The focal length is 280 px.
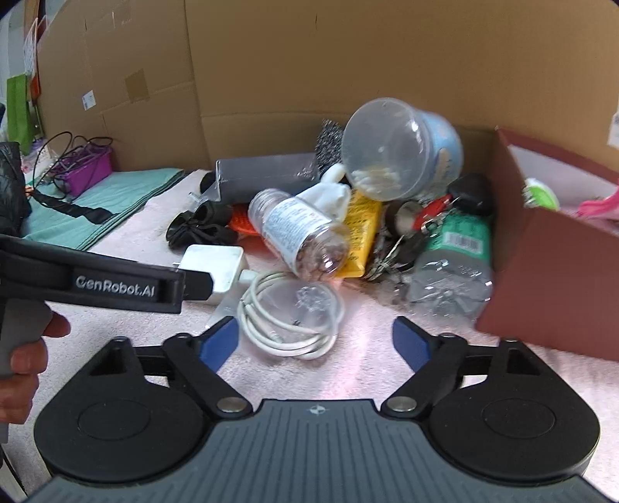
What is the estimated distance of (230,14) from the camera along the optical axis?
265mm

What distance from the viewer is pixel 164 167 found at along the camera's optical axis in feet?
1.593

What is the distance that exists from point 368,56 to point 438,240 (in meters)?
0.219

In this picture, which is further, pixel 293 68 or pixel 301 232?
pixel 293 68

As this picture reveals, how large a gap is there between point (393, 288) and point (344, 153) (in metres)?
0.127

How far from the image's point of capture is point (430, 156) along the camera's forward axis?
0.196m

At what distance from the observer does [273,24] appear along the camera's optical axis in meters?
0.262

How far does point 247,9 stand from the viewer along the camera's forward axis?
25.5cm

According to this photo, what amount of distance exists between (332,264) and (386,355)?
2.84 inches

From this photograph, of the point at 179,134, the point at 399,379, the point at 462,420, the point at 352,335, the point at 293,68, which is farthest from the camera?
the point at 179,134

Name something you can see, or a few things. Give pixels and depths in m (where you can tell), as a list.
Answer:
- maroon cardboard box (542, 271): 0.121 m
- clear tub (398, 151)
- green-labelled bottle (453, 262): 0.160 m

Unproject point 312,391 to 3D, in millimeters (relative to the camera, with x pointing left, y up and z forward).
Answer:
(1, -88, 152)

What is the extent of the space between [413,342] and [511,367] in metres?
0.039

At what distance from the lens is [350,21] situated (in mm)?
235

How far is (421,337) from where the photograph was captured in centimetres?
9.3

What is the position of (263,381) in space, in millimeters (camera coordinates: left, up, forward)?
(31, -86, 160)

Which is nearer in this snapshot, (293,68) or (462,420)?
(462,420)

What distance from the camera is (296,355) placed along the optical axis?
169mm
